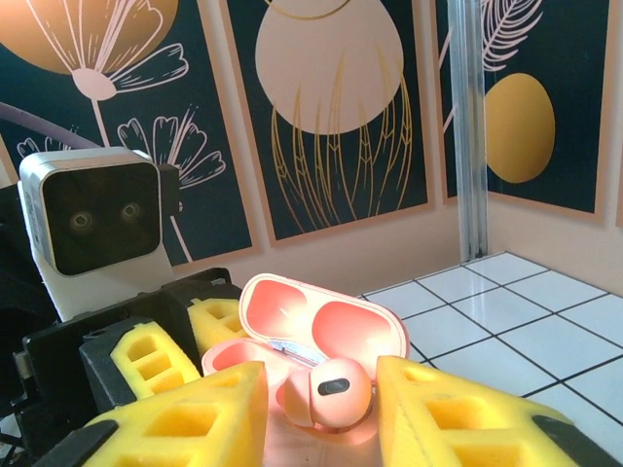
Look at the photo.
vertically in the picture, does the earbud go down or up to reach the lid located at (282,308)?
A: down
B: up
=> B
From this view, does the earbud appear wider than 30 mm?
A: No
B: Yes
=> A
